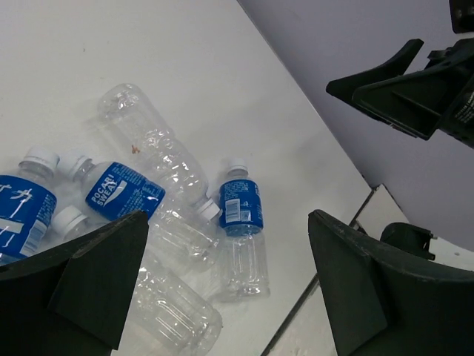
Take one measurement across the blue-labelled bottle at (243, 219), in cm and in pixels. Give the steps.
Physical size ≈ 22.1 cm
Endpoints: (243, 160), (243, 297)
Apparent size = 297 − 160 = 137 px
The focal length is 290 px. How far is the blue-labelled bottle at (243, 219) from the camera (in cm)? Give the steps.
Depth = focal length × physical size ÷ apparent size = 290 × 22.1 ÷ 137 = 46.8 cm
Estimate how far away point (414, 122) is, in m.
0.273
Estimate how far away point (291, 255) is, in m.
0.496
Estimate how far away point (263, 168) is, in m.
0.540
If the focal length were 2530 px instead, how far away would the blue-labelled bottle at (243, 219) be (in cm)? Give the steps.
Depth = focal length × physical size ÷ apparent size = 2530 × 22.1 ÷ 137 = 408.1 cm
